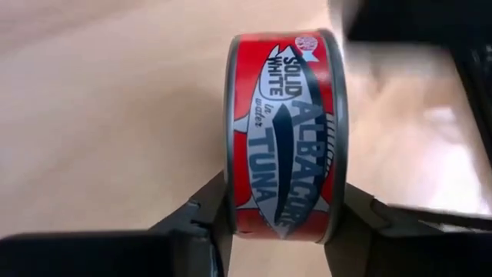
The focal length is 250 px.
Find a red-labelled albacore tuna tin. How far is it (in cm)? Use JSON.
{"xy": [287, 116], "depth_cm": 7.0}
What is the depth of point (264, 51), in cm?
7.7
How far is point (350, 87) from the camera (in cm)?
21.9
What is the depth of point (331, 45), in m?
0.077
